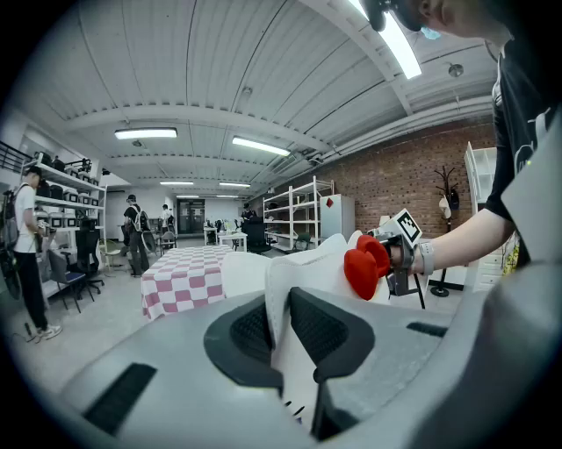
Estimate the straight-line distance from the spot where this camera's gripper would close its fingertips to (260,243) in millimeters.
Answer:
3411

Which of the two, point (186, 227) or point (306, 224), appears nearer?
point (306, 224)

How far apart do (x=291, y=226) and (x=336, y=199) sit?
65.51 inches

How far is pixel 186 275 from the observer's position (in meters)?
0.60

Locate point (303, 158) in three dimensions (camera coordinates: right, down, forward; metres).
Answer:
(0.575, -1.811, 3.423)

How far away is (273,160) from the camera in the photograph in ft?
13.08

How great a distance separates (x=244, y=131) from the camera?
250.9 cm

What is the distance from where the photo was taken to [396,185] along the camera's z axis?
2.00 metres

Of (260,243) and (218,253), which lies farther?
(260,243)

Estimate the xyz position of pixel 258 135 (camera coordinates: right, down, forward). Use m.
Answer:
(-0.546, -2.016, 2.673)

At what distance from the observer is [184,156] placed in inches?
123.13

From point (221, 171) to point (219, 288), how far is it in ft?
16.53

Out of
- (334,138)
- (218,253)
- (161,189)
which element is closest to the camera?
(218,253)

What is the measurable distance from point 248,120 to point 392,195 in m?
3.06

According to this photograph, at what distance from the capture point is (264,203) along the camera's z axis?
18.682ft

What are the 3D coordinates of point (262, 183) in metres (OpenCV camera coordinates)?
(-0.948, -1.857, 5.963)

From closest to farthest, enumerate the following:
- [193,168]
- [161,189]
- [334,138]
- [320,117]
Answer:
[320,117], [334,138], [193,168], [161,189]

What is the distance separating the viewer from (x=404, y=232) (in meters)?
0.19

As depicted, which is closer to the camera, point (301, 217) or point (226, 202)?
point (301, 217)

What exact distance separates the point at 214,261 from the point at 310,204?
273.0cm

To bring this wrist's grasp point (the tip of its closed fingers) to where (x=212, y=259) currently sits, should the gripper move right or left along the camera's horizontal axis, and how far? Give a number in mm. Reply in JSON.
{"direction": "left", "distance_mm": 523}

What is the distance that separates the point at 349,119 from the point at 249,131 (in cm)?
207.5

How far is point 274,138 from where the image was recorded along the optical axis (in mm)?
2841

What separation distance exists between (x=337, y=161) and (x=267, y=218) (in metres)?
3.44

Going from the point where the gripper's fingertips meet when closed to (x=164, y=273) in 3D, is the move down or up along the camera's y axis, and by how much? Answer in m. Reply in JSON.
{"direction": "down", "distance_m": 0.216}

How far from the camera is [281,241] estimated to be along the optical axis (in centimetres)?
499.9

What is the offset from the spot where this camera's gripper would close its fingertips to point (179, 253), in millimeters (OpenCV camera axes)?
(-944, 215, 904)
